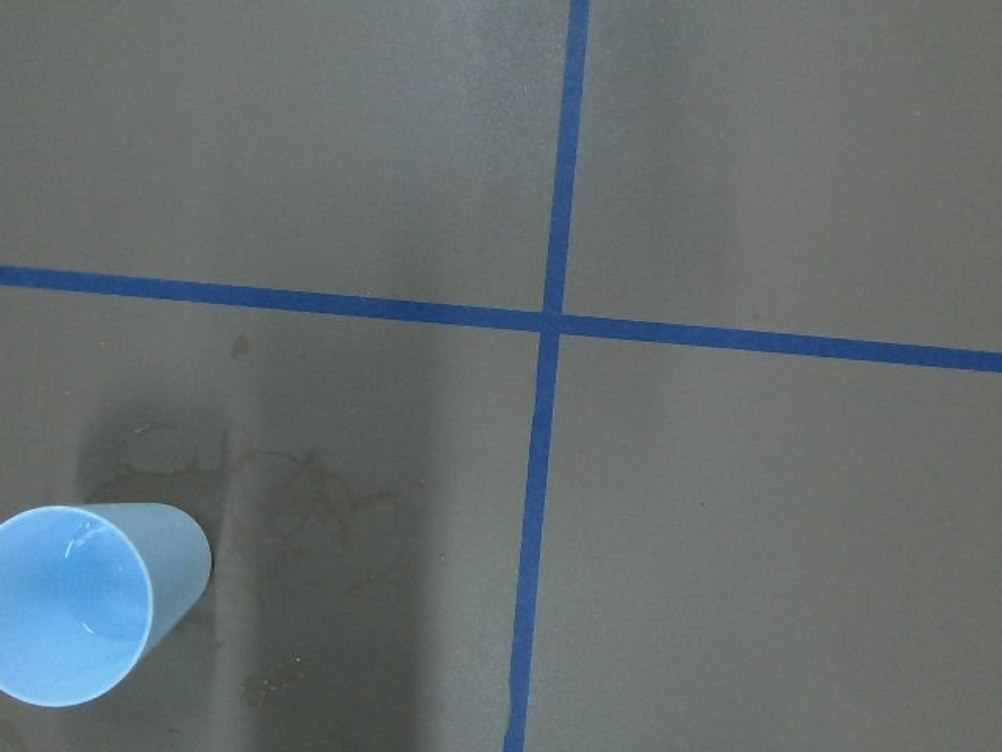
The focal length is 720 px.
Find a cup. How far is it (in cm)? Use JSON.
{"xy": [99, 578], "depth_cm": 34.9}
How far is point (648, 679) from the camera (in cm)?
35.7
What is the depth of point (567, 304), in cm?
36.2
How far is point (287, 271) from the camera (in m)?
0.364
